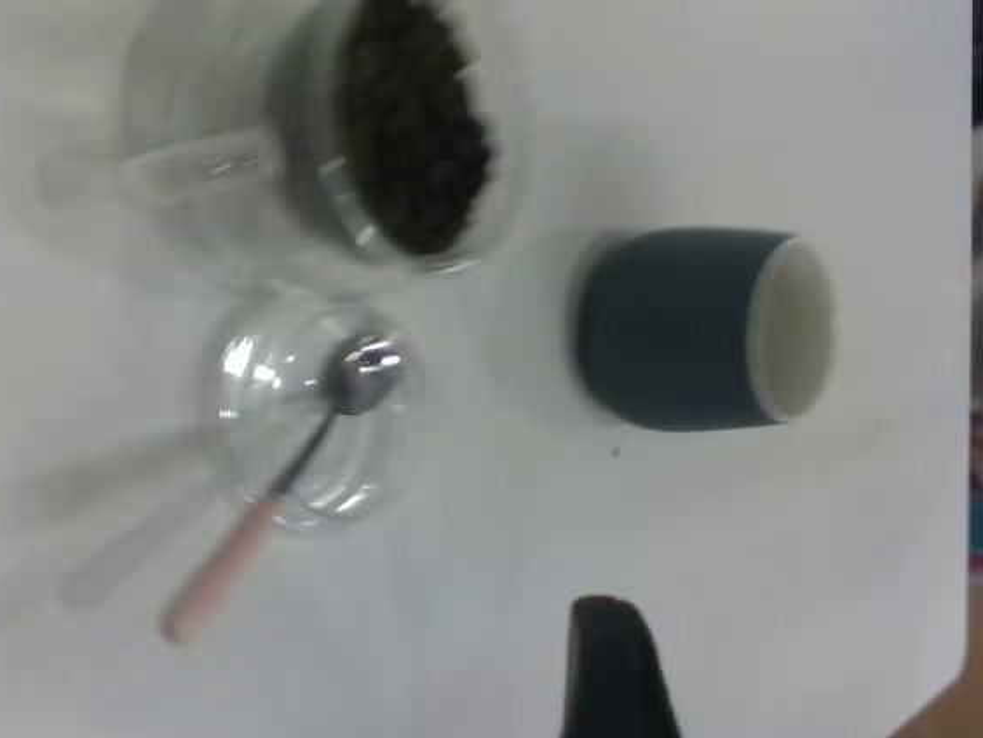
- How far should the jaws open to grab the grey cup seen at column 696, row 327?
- About 11.6 centimeters
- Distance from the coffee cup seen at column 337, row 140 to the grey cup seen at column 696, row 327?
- About 20.1 centimeters
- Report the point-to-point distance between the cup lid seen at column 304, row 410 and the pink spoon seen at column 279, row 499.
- About 3.3 centimeters
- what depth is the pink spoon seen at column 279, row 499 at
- About 38.1 centimeters
